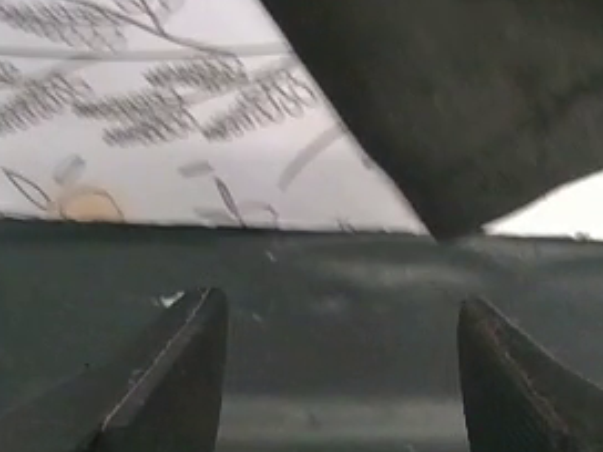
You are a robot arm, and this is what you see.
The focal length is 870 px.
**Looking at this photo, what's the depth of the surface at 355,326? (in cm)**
That's 17.7 cm.

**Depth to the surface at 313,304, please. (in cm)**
Looks like 17.2 cm.

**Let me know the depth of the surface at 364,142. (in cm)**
It's 14.6 cm away.

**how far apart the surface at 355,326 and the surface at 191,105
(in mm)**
Somewhere around 61 mm.

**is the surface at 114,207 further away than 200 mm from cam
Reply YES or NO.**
NO.

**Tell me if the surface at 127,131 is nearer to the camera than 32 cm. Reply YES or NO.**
YES.

